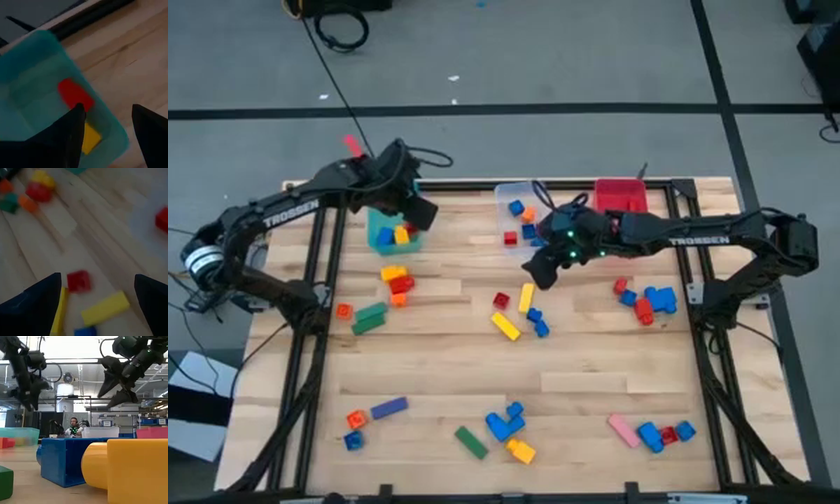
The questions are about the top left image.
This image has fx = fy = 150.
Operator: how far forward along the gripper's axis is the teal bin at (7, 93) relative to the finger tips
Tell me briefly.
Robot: 12.8cm or so.
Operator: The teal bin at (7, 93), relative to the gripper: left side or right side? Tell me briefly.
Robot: From what I can see, left.
